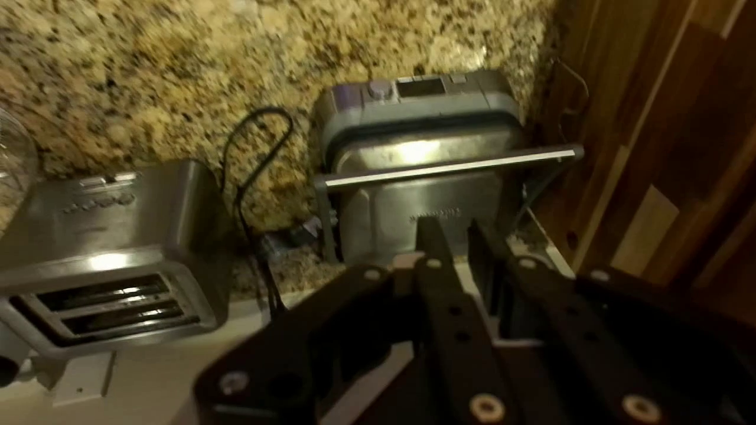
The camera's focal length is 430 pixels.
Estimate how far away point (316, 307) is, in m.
0.106
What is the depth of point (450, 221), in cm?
64.1
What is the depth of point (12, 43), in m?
0.515
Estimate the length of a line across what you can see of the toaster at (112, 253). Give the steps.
Actual size ≈ 24.2 cm
Edges: (100, 176), (128, 344)
Size in pixels = sqrt((128 - 100)^2 + (344 - 176)^2) = 170 px
